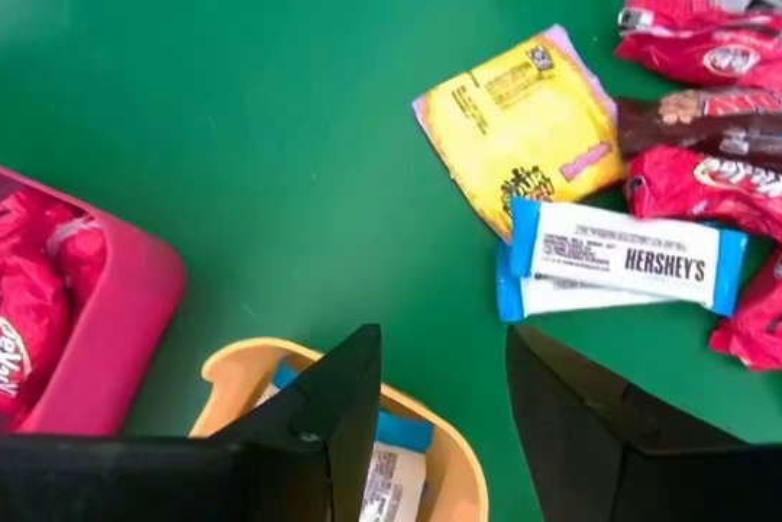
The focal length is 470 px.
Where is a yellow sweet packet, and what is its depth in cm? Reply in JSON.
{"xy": [519, 118], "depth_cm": 20.4}
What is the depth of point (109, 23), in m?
0.23
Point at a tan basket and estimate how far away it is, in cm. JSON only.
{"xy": [239, 370], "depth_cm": 17.4}
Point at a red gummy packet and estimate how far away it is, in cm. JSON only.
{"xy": [687, 183], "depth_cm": 18.0}
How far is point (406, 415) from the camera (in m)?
0.18
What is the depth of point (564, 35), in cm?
21.2
